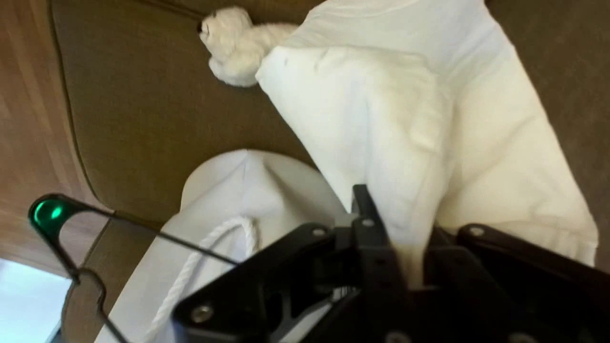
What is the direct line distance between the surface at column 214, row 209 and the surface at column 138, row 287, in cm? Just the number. 15.6
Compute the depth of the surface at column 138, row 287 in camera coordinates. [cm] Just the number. 51.4
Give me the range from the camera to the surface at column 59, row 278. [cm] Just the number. 273.4
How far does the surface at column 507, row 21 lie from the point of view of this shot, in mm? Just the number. 357
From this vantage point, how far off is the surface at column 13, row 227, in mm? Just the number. 2125
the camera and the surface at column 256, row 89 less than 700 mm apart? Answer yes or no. Yes.
